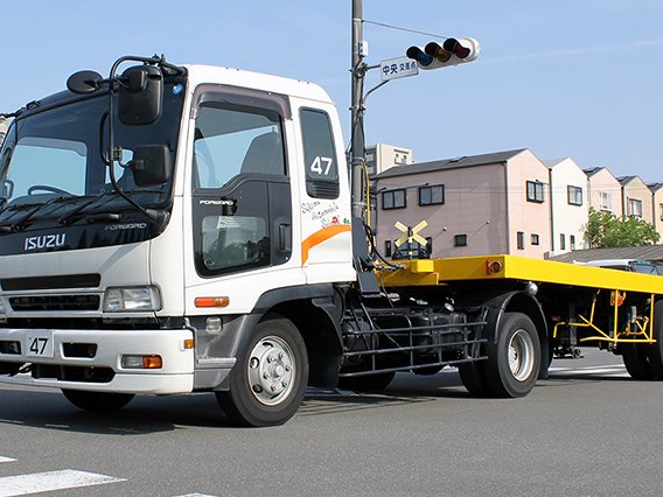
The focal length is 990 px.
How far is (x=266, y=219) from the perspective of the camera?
8.46m

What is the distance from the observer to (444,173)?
60961 mm

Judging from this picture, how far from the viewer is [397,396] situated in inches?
484

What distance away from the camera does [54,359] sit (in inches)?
320

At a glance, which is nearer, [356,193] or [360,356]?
[360,356]

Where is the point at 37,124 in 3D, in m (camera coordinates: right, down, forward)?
(-2.69, -1.14, 9.01)

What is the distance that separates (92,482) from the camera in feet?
19.7

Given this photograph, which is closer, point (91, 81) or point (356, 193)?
point (91, 81)

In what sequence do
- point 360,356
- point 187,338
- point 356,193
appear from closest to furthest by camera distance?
point 187,338 < point 360,356 < point 356,193

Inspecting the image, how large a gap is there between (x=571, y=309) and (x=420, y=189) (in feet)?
161

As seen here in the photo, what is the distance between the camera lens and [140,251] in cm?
771

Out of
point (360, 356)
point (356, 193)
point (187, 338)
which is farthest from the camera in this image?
point (356, 193)

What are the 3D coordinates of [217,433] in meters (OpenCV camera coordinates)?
(-0.96, 1.55, 8.32)

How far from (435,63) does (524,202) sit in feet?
151

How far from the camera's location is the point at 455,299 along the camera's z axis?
11.7 meters

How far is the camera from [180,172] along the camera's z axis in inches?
309

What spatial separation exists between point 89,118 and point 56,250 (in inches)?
49.4

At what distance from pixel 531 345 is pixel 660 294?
3773 mm

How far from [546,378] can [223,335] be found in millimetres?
8726

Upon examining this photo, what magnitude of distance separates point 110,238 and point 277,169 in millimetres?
1647

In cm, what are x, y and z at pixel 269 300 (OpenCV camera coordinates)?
(-53, 44, 836)

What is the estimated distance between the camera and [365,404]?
36.6 ft

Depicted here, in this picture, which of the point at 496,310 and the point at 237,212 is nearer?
the point at 237,212
